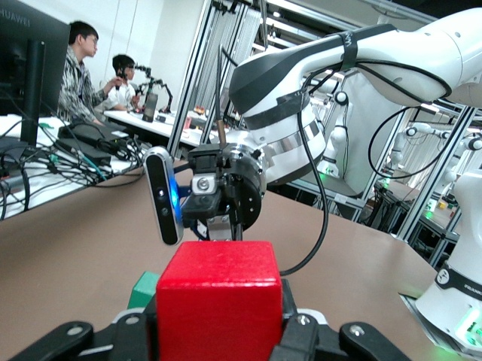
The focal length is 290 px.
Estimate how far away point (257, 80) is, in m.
0.384
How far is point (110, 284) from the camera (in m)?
0.491
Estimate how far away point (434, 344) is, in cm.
64.5
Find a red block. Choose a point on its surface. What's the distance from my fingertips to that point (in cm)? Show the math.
Where the fingertips would meet: at (225, 294), depth ≈ 16.4 cm
Red block: at (220, 293), depth ≈ 11.3 cm
Ahead = object depth - fingertip depth = 11.3 - 16.4 = -5.1 cm
Right of the fingertips ≈ 0.1 cm
Down from the fingertips ≈ -1.9 cm
Total distance = √(ahead² + right² + down²) = √((-5.1)² + 0.1² + (-1.9)²) = 5.4 cm
